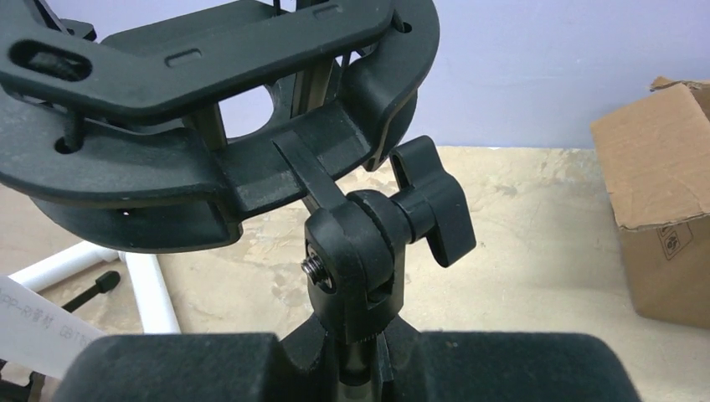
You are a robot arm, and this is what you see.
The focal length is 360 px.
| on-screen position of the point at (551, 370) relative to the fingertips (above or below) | below |
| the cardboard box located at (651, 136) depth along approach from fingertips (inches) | 5.3 |
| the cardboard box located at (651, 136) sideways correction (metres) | 0.209 to the right |
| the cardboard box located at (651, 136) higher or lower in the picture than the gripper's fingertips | higher |
